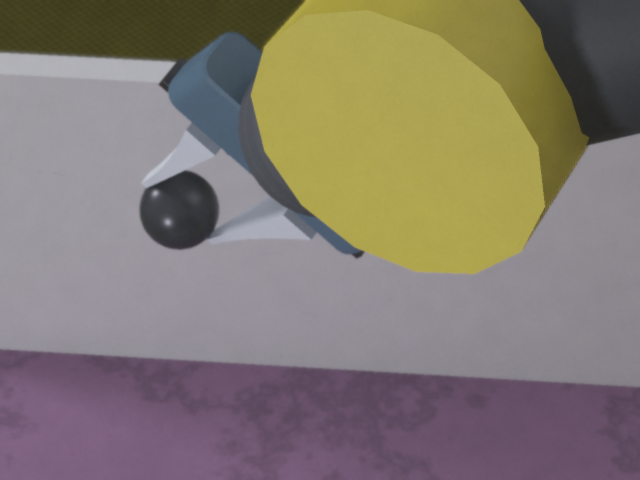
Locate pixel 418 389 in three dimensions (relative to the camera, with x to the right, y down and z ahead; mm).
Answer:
(70, 106, 1156)

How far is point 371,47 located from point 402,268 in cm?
59.3

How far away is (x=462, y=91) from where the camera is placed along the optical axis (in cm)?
49.7

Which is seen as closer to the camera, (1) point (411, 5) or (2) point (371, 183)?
(1) point (411, 5)

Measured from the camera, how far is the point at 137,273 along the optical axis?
111.0cm

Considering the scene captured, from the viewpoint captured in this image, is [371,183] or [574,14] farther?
[371,183]

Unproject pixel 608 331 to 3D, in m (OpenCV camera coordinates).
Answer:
(0.197, 0.063, 1.121)

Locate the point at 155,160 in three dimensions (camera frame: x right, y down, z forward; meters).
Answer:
(-0.104, -0.050, 1.034)

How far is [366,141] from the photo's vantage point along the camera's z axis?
532 millimetres

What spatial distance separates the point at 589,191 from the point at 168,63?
0.274m

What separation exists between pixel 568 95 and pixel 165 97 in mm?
516

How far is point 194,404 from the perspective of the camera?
45.04 inches

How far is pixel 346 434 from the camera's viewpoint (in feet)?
3.699

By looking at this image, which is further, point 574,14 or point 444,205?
point 444,205

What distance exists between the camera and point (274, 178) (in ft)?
2.108

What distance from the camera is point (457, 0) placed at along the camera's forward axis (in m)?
0.499

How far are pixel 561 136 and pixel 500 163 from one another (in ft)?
0.070

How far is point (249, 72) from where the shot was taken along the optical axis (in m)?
0.666

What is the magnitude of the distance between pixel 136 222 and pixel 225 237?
29.4cm

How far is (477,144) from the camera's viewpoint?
50.8 centimetres

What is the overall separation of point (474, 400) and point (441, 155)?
650mm
